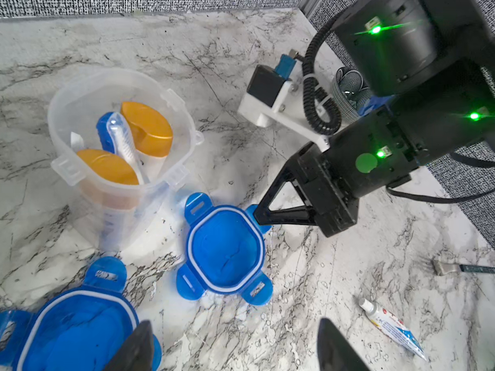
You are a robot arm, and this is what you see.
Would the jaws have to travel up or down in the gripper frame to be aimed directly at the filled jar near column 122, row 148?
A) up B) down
A
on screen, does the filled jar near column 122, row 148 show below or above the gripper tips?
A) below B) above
B
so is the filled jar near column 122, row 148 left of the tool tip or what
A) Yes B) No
A
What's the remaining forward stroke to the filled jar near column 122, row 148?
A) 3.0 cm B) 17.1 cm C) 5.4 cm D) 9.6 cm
D
